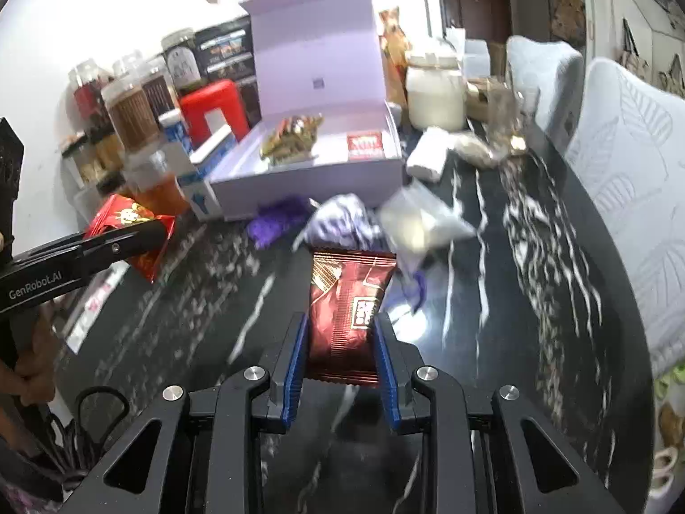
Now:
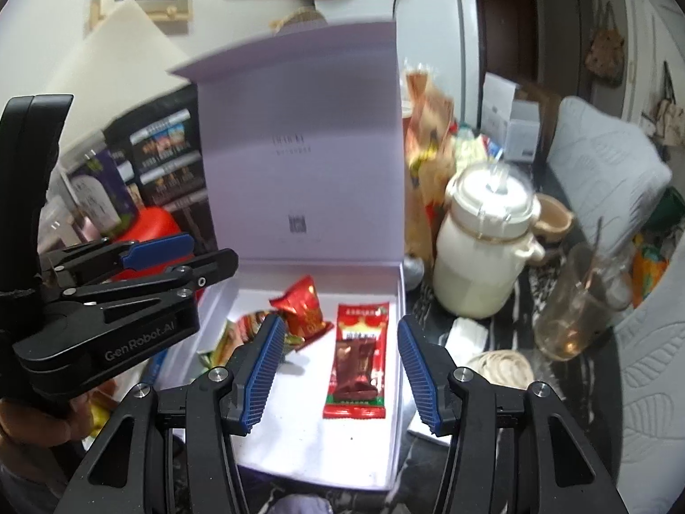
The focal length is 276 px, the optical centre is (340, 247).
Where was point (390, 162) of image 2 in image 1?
[372, 46]
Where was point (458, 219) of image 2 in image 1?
[413, 63]
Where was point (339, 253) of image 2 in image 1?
[345, 98]
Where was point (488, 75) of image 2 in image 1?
[448, 29]
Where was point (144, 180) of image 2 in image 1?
[210, 70]
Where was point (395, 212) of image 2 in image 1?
[377, 71]
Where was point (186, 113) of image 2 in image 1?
[242, 32]
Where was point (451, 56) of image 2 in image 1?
[419, 18]
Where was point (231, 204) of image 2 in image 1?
[273, 79]
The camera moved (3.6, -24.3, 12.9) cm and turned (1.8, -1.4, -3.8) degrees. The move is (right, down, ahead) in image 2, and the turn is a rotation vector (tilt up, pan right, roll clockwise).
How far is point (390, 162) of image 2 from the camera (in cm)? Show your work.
Same point in image 1: (372, 46)
Lens distortion: too large to triangulate
Depth ≈ 25.1 cm
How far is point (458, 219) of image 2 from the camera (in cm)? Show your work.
Same point in image 1: (413, 63)
Lens distortion: too large to triangulate
Depth ≈ 22.9 cm
